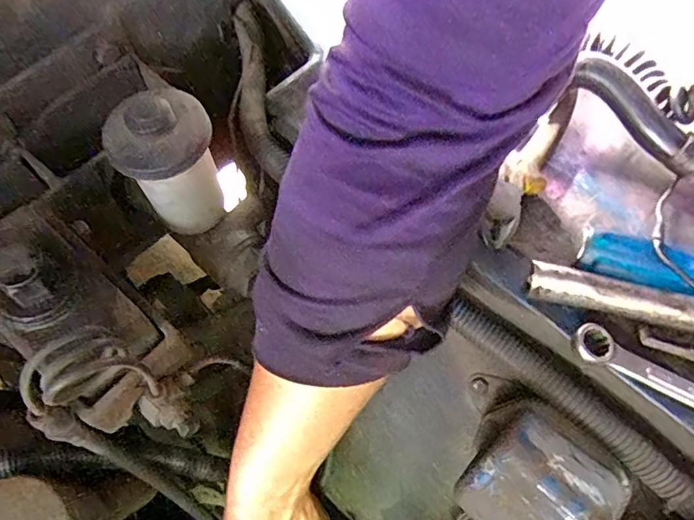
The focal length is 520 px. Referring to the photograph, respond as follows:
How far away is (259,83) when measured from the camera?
0.409 metres

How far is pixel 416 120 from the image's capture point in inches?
9.45

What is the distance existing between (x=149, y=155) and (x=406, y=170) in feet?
0.434

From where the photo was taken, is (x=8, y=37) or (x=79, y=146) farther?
(x=79, y=146)

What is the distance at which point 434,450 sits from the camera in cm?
36.0

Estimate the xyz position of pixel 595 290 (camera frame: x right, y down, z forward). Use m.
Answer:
(0.131, 0.018, 0.279)

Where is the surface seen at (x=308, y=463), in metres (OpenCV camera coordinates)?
(-0.024, 0.128, 0.313)

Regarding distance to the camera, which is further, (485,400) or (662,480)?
(485,400)

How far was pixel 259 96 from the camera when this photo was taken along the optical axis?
39.9 centimetres

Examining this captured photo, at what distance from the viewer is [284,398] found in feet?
0.965

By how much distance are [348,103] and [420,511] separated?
0.954ft

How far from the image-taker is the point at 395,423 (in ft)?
1.227

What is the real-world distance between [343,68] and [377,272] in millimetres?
94

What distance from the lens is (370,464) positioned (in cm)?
38.8

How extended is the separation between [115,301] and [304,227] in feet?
0.371

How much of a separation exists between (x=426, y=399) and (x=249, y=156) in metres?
0.205

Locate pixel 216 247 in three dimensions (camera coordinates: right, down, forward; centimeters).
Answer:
(-8.6, -0.7, 34.4)

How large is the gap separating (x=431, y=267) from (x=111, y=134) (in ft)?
0.592

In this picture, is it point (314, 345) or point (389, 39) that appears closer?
point (389, 39)

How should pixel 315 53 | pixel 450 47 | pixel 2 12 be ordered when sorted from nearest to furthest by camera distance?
pixel 450 47
pixel 2 12
pixel 315 53

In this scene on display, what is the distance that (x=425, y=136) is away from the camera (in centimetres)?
24.6

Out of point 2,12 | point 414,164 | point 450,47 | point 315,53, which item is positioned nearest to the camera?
point 450,47

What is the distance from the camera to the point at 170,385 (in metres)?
0.308
